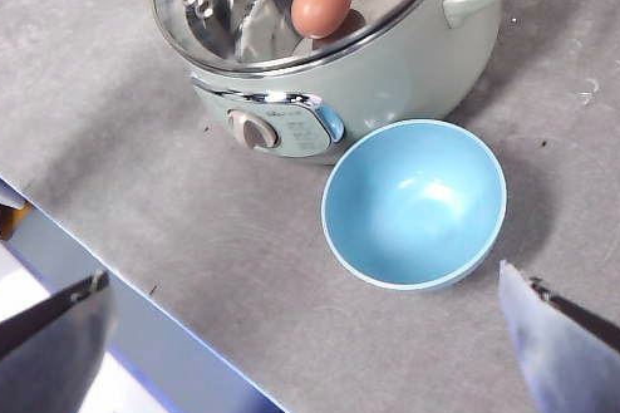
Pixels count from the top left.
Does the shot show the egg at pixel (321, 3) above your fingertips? Yes
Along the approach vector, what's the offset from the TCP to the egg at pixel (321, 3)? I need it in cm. Approx. 33.6 centimeters
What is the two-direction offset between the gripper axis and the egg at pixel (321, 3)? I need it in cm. Right: 0.7 centimeters; up: 4.0 centimeters
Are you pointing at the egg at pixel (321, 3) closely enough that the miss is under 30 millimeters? No
